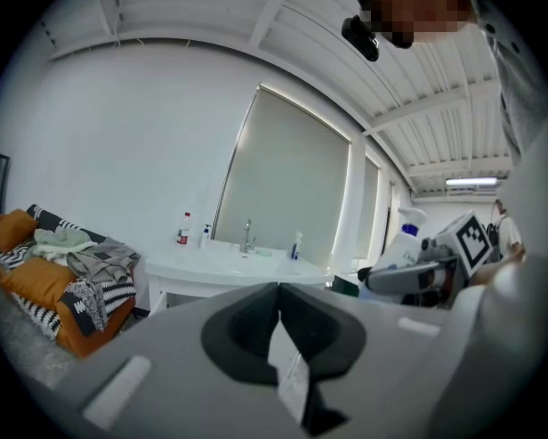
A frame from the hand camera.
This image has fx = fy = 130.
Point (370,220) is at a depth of 216 centimetres.
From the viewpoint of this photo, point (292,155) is 138 centimetres away.
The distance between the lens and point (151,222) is 75 centimetres.
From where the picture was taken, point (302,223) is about 149 centimetres away.
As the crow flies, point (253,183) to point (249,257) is 69 centimetres.
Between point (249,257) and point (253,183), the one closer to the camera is point (249,257).
